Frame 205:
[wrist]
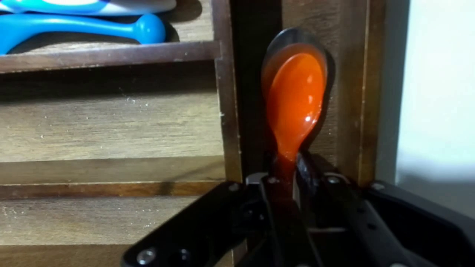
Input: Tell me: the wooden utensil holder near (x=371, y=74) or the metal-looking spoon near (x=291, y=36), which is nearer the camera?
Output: The wooden utensil holder.
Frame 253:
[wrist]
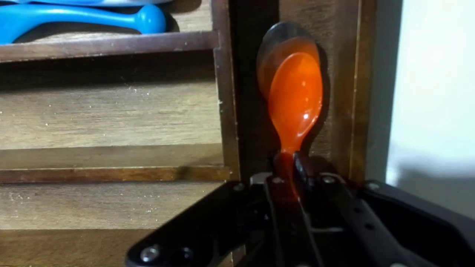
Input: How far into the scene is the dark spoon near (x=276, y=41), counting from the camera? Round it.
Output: About 16 centimeters.
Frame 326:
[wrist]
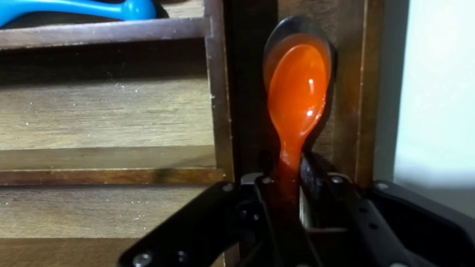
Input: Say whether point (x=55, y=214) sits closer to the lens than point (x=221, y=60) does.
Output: No.
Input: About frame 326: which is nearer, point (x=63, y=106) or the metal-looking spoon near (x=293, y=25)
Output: The metal-looking spoon near (x=293, y=25).
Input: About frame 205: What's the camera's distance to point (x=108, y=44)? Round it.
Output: About 17 centimeters.
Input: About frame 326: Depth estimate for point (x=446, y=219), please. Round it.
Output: About 10 centimeters.
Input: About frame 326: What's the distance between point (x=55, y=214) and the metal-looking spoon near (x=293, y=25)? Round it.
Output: About 21 centimeters.
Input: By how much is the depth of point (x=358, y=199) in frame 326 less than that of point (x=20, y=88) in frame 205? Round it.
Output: 8 centimeters.
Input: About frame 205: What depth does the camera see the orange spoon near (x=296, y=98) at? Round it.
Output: About 15 centimeters.
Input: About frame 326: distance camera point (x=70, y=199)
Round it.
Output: About 20 centimeters.
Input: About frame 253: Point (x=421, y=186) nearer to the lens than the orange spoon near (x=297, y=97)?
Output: No.
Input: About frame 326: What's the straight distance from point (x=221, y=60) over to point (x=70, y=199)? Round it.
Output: About 16 centimeters.
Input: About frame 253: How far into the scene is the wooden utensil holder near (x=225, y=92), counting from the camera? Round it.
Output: About 14 centimeters.
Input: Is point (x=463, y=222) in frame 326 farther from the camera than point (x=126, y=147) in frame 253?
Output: No.
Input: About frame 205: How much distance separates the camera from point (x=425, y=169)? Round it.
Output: About 19 centimeters.
